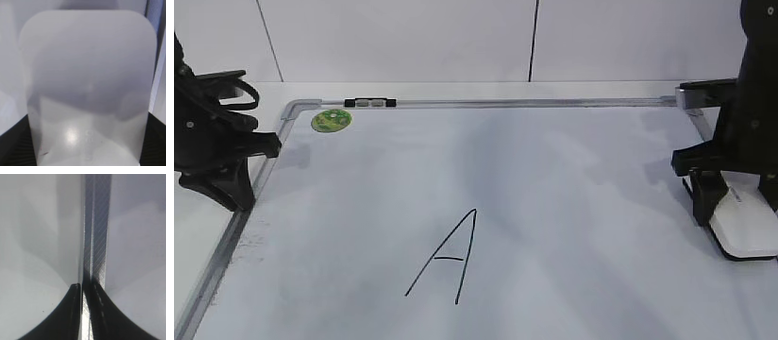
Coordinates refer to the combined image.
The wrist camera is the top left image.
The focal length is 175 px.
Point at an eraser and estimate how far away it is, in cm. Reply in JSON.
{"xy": [89, 79], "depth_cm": 8.6}
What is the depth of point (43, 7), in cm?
11.3
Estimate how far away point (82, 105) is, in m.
0.09
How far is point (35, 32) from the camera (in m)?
0.08
